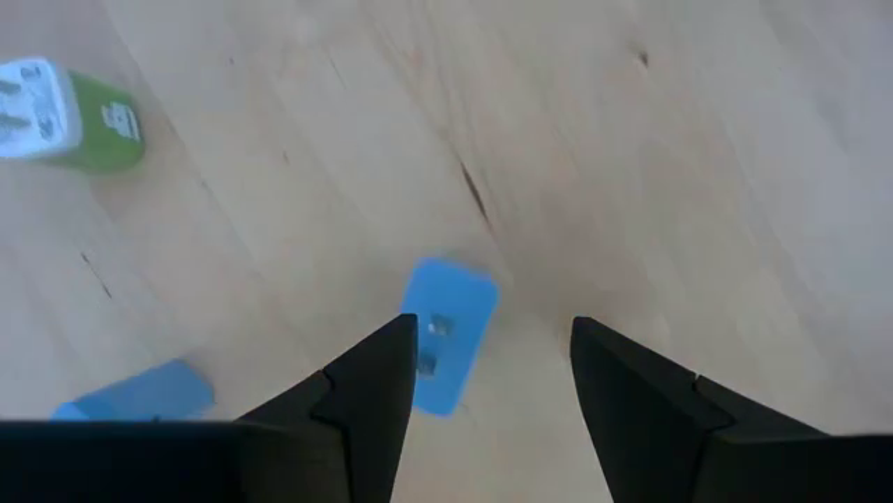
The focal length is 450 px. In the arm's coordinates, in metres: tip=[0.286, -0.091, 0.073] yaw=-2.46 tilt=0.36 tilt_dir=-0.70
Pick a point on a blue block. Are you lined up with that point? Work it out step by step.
Blue block: pixel (451, 298)
Going straight down, the gripper lands at: (490, 316)
Offset right in the image ≈ -0.013 m
Offset up in the image ≈ 0.005 m
Image right, in the arm's axes = (cos(yaw), sin(yaw)) = (cos(-2.46), sin(-2.46)) = (-0.777, -0.630)
Image up, in the arm's axes = (-sin(yaw), cos(yaw)) = (0.630, -0.777)
Move = offset right × image right + offset up × image up = -0.013 × (-0.777, -0.630) + 0.005 × (0.630, -0.777) = (0.013, 0.004) m
Goal = tip + move = (0.286, -0.091) + (0.013, 0.004) = (0.299, -0.087) m
Length of the move = √(0.013² + 0.004²) = 0.014 m
Lined up (within 0.02 m)? 0.014 < 0.02, so yes
